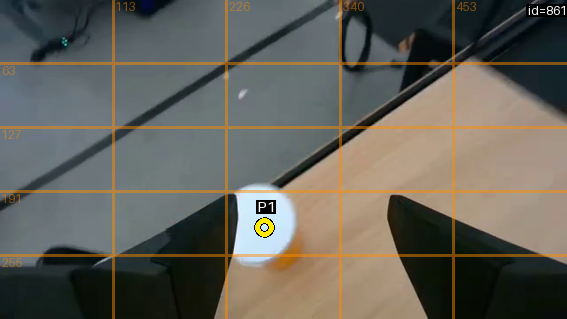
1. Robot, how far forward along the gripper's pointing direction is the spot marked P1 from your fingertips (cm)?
~4.0 centimetres
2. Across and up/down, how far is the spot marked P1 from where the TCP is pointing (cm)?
2.2 centimetres to the left and 3.2 centimetres down
